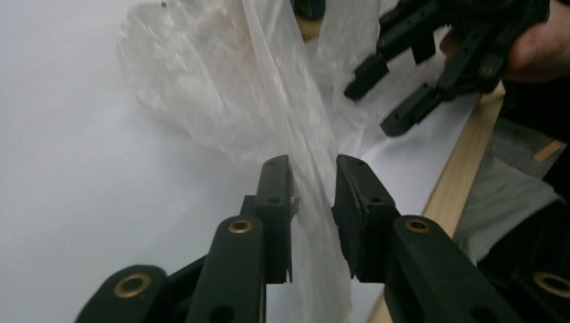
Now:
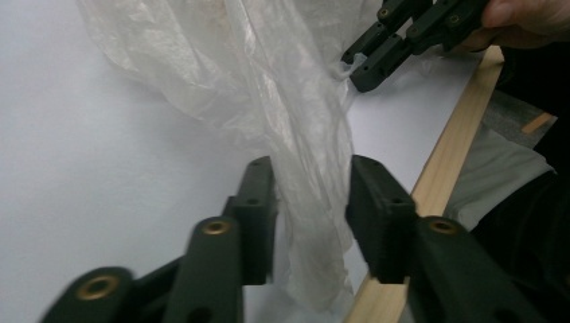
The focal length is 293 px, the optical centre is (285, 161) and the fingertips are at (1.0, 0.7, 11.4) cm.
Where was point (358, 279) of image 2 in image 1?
[368, 304]
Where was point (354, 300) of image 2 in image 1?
out of view
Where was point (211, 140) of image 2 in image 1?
[230, 172]
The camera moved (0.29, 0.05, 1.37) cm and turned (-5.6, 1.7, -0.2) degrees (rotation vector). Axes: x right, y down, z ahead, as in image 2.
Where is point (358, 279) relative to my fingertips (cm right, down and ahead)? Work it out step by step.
In image 1: (368, 304)
Lens distortion: small
Without the rotation = (368, 304) rotated by (5.6, -1.7, 0.2) degrees = (355, 269)
Shift in y = 269 - 279 = -10 px
Pixels from centre = 269 - 161 = 108 px
Depth = (focal length · move down - pixels from centre · move ahead) / shift = (293 · 0.05 - 108 · 1.37) / (-10) = (14.65 - 147.96) / (-10) = -133.31 / (-10) = 13.3 cm
Right of the camera = (x - centre x) · depth / focal length = (358 - 285) · 13.3 / 293 = 3.3 cm
Down from the camera = (y - centre y) · depth / focal length = (279 - 161) · 13.3 / 293 = 5.4 cm
From the fingertips = (right, down, depth) - fingertips = (3.3, 5.4, 13.3) - (1.0, 0.7, 11.4) = (2.3, 4.7, 1.9) cm
Between the fingers? no
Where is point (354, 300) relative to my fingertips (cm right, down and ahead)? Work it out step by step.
In image 1: out of view, so can't triangulate
Depth ≈ 13.5 cm
Right of the camera = (x - centre x) · depth / focal length = (354 - 285) · 13.5 / 293 = 3.2 cm
Down from the camera = (y - centre y) · depth / focal length = (300 - 161) · 13.5 / 293 = 6.4 cm
From the fingertips = (right, down, depth) - fingertips = (3.2, 6.4, 13.5) - (1.0, 0.7, 11.4) = (2.2, 5.7, 2.1) cm
Between the fingers? no
